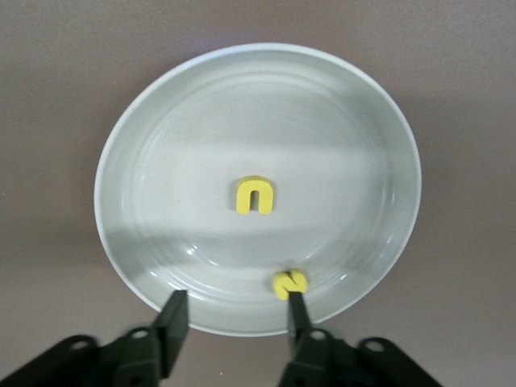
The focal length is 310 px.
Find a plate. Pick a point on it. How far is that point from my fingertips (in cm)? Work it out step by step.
Where the fingertips would meet: at (239, 308), depth ≈ 16.4 cm
Plate: at (287, 114), depth ≈ 18.7 cm
Forward = object depth − fingertip depth = 18.7 − 16.4 = 2.3 cm
Right of the fingertips ≈ 2.7 cm
Down from the fingertips ≈ -10.8 cm
Total distance = √(forward² + right² + down²) = √(2.3² + 2.7² + (-10.8)²) = 11.4 cm
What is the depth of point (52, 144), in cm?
18.5
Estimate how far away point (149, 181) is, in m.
0.19
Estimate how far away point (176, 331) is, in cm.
13.9
